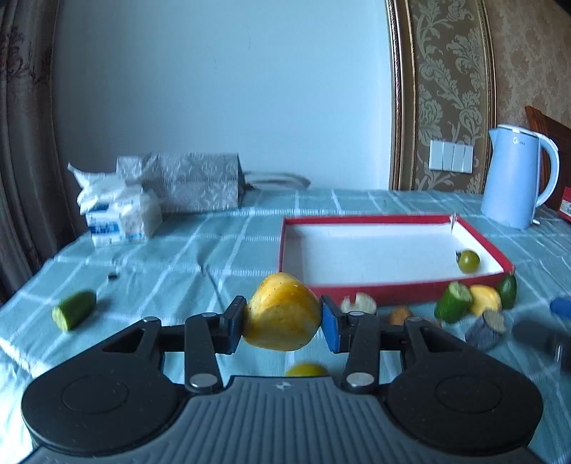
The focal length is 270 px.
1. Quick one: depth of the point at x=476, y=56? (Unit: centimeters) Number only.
54.1
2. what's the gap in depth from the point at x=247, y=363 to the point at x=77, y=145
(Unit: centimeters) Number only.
56.4
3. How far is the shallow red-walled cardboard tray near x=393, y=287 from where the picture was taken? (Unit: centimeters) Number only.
25.5
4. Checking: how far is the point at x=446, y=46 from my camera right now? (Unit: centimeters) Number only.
54.6
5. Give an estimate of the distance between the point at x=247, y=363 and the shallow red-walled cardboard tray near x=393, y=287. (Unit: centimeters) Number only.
16.1
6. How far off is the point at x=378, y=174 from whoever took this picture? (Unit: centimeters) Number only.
79.5
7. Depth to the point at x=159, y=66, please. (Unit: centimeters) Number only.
68.3
